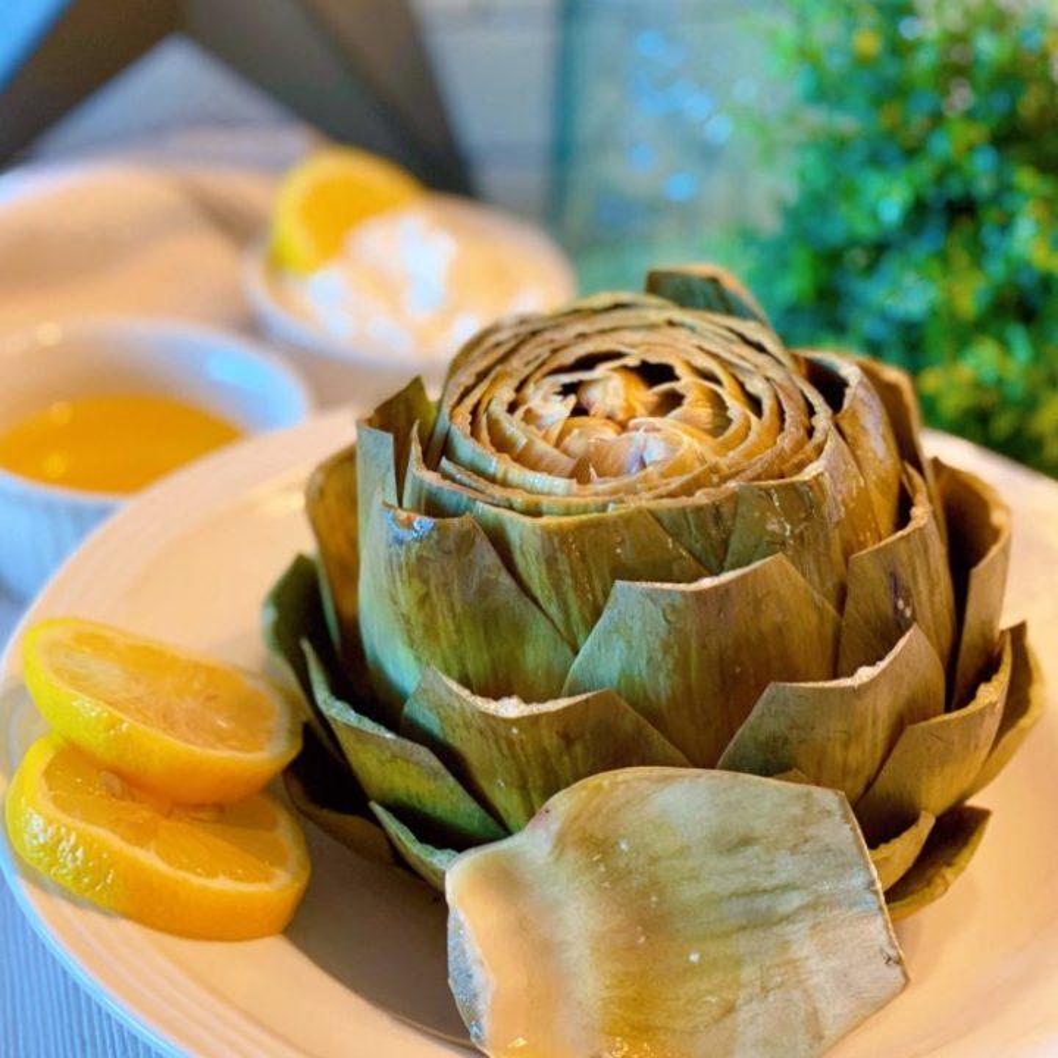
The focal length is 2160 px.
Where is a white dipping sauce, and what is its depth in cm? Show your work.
Pixel: (425, 281)
Edge pixels: (284, 299), (566, 278)
Size in pixels = sqrt((566 - 284)**2 + (299 - 278)**2) = 283 px
Physical size ~ 7.6 cm
Depth = focal length * physical size / size in pixels = 2160 * 7.6 / 283 = 58.0 cm
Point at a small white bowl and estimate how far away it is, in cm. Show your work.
Pixel: (375, 357)
Edge pixels: (284, 351), (560, 252)
Size in pixels = sqrt((560 - 284)**2 + (351 - 252)**2) = 293 px
Physical size ~ 7.7 cm
Depth = focal length * physical size / size in pixels = 2160 * 7.7 / 293 = 56.8 cm
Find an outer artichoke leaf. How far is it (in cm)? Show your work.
Pixel: (528, 742)
Edge pixels: (401, 728), (686, 760)
Size in pixels = sqrt((686 - 401)**2 + (760 - 728)**2) = 287 px
Physical size ~ 4.3 cm
Depth = focal length * physical size / size in pixels = 2160 * 4.3 / 287 = 32.4 cm
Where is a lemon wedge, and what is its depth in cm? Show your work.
Pixel: (159, 711)
Edge pixels: (24, 656), (285, 764)
Size in pixels = sqrt((285 - 24)**2 + (764 - 656)**2) = 282 px
Physical size ~ 4.6 cm
Depth = focal length * physical size / size in pixels = 2160 * 4.6 / 282 = 35.2 cm
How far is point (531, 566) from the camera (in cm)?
32.5
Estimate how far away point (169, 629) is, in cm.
39.6
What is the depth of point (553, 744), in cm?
32.0
